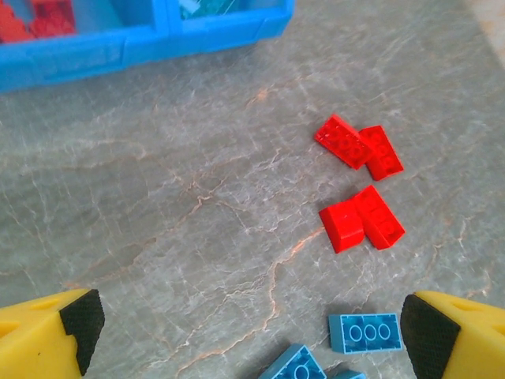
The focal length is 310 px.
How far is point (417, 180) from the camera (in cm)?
40.5
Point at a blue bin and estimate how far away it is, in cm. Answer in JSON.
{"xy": [121, 35], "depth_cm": 25.7}
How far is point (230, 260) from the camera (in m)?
0.281
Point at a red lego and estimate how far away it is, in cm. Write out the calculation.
Position in the image: (337, 136)
Opposite edges: (324, 125), (367, 160)
Size in pixels = sqrt((367 - 324)**2 + (160 - 125)**2) = 55 px
Physical size ~ 6.4 cm
Distance = focal length * physical size / size in pixels = 310 * 6.4 / 55 = 36.1 cm
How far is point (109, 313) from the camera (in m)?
0.234
